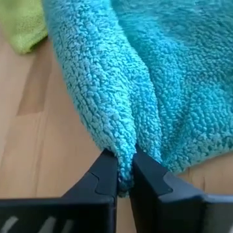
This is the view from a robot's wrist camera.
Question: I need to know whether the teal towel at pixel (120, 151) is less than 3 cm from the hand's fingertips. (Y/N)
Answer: Y

